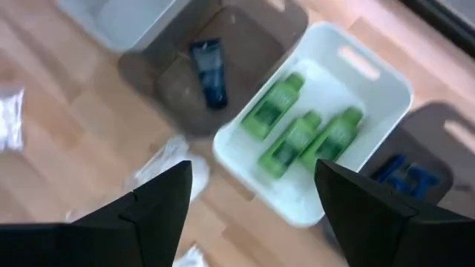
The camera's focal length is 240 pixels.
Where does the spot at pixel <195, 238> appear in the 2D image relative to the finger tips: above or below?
below

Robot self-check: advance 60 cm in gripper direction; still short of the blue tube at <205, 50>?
nope

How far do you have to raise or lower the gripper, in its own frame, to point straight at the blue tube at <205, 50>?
up: 4.3 cm

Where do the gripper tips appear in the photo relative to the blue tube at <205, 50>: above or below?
below

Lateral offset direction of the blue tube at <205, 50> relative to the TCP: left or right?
left

